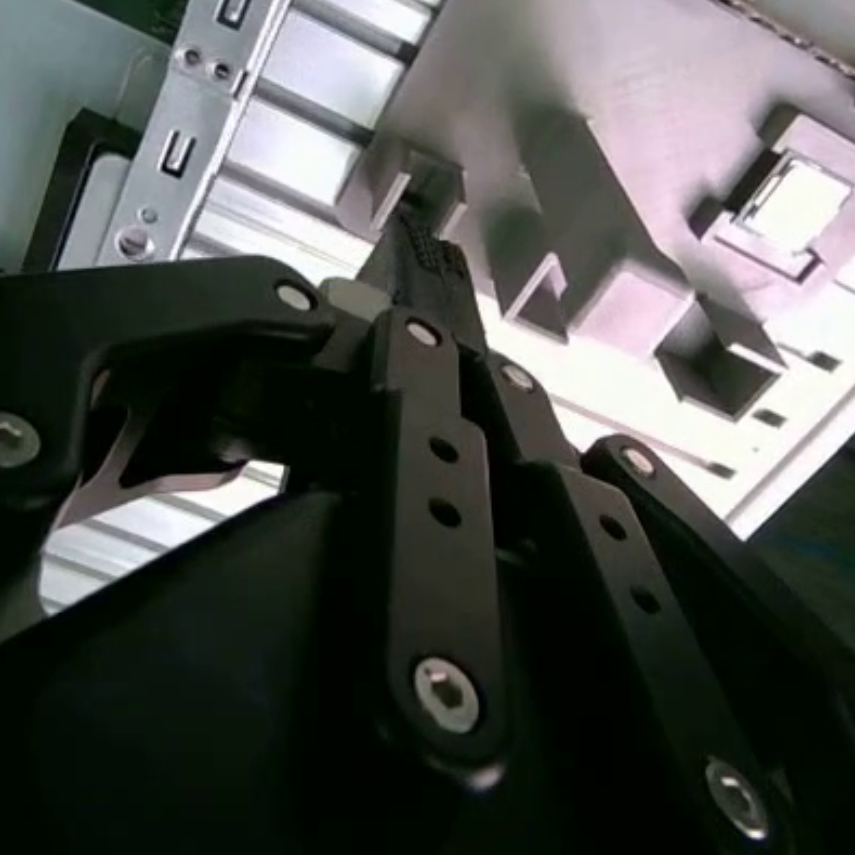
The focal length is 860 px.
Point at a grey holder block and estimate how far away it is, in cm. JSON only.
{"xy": [730, 362], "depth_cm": 40.3}
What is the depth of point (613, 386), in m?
0.44
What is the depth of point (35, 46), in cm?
19.8
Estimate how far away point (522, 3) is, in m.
0.33
